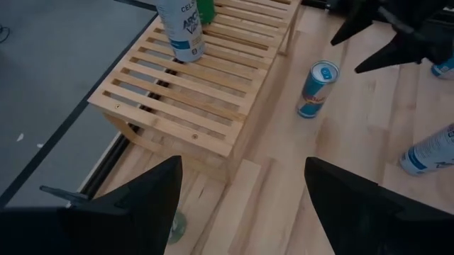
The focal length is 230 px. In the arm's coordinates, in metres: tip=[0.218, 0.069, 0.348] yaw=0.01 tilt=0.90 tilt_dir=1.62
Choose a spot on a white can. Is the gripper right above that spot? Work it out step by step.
White can: pixel (429, 156)
Where the gripper would land: (245, 243)
Error right in the picture ≈ 0.326 m
Error up in the picture ≈ 0.125 m
Picture right, in the arm's axes = (cos(yaw), sin(yaw)) = (cos(0.01), sin(0.01)) = (1.000, 0.010)
Picture up, in the arm's axes = (-sin(yaw), cos(yaw)) = (-0.010, 1.000)
Move = error right × picture right + error up × picture up = 0.326 × (1.000, 0.010) + 0.125 × (-0.010, 1.000) = (0.325, 0.128) m
Target = tip + move = (0.218, 0.069) + (0.325, 0.128) = (0.543, 0.197) m
Length of the move = √(0.325² + 0.128²) = 0.349 m
Lined up (within 0.02 m)? 0.349 ≥ 0.02, so no
